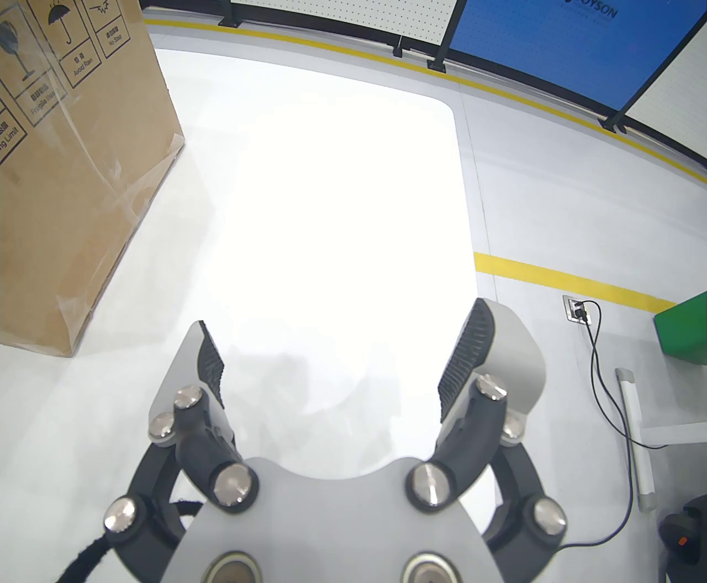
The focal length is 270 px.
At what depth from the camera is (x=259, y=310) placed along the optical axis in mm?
208

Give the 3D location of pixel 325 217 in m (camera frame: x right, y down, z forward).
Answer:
(-0.021, -0.070, 0.260)

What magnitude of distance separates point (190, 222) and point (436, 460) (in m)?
0.253

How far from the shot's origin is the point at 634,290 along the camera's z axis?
1.149 metres

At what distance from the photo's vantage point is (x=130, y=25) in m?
0.154

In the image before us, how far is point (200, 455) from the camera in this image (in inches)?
2.53

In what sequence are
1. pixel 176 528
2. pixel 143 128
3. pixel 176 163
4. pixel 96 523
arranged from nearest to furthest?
1. pixel 176 528
2. pixel 96 523
3. pixel 143 128
4. pixel 176 163

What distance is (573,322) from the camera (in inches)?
40.20

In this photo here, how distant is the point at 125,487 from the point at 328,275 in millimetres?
192

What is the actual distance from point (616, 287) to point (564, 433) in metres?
0.782

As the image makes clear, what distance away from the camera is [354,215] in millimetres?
266

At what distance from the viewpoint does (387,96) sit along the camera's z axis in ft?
1.230

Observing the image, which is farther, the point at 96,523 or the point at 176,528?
the point at 96,523

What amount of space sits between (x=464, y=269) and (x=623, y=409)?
1.184m

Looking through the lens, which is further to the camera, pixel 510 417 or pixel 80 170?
pixel 80 170

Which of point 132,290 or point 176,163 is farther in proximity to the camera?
point 176,163

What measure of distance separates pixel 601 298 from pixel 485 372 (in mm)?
1477

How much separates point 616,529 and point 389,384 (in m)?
1.138

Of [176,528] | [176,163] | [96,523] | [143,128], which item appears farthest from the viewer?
[176,163]

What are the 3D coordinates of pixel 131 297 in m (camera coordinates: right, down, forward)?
(-0.162, 0.006, 0.196)

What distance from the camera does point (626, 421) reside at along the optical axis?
2.838 feet

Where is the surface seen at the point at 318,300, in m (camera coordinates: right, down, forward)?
(-0.023, 0.009, 0.220)

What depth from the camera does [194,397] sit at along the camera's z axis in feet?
0.257
